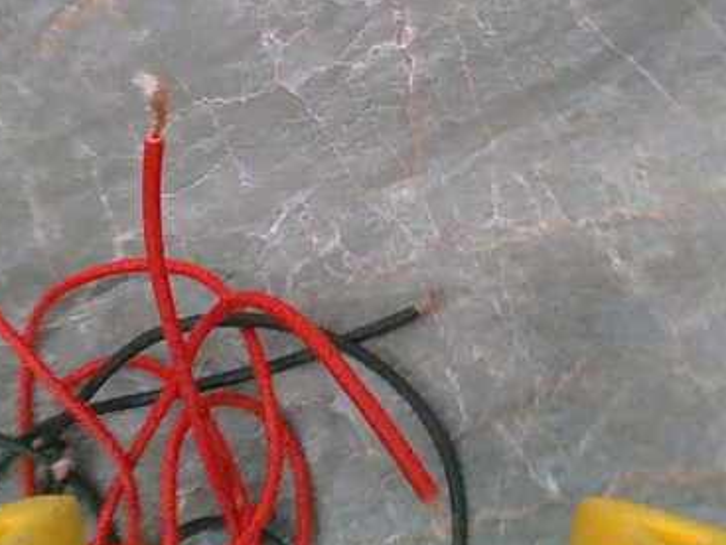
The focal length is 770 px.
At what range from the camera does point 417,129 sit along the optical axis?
178 mm

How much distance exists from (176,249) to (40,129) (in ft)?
0.179

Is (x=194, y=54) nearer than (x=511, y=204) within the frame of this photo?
No

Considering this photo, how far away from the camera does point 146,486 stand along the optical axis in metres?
0.189

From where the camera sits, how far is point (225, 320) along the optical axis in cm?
18.3

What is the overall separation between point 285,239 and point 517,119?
60mm

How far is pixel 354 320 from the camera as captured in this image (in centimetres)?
17.9

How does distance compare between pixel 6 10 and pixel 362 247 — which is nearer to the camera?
pixel 362 247

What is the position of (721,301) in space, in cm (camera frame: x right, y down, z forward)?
(7.3, 0.6, 16.0)

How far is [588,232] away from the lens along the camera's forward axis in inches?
6.58

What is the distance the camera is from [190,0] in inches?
7.68

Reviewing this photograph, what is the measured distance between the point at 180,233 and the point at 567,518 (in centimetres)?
11.1

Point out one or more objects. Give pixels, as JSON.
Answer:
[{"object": "black strand", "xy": [458, 512]}]

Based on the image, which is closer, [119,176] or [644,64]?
[644,64]

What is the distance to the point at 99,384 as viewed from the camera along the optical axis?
0.186 meters

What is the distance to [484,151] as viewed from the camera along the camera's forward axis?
0.571 ft

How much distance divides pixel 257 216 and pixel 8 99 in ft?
0.273

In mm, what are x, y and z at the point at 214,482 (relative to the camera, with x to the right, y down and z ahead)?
(-34, 48, 176)
